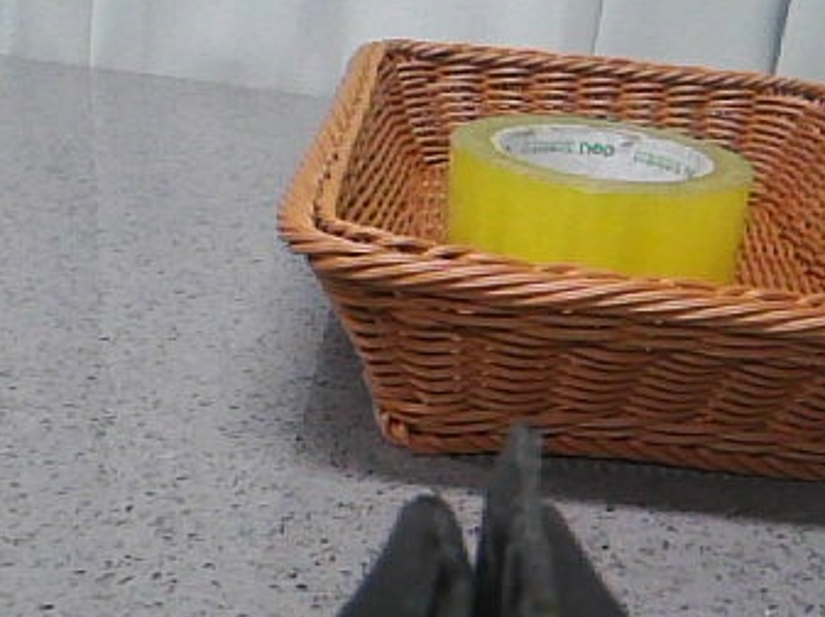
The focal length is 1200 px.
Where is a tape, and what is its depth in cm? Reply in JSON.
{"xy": [613, 197], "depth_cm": 38.7}
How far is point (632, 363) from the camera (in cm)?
30.8
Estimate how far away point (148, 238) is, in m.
0.481
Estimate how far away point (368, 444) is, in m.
0.342
